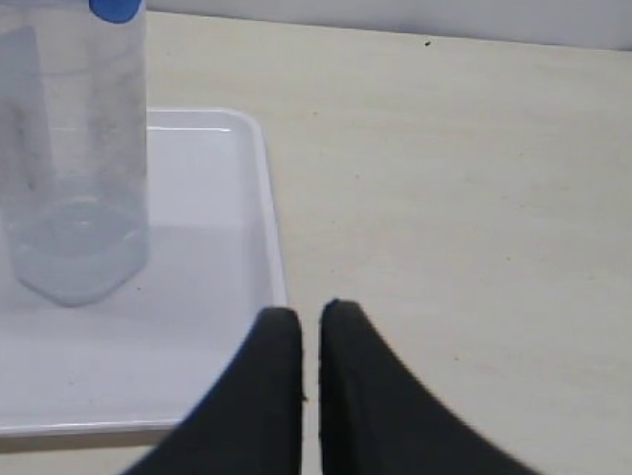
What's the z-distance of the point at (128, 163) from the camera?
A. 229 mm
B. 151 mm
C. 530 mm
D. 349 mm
D
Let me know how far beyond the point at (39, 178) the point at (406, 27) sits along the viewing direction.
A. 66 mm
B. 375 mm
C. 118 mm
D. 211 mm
B
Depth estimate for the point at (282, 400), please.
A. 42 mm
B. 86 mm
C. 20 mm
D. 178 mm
B
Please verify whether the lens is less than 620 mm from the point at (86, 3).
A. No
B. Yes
B
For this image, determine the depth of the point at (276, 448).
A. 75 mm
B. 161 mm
A
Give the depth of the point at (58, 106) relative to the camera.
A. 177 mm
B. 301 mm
B
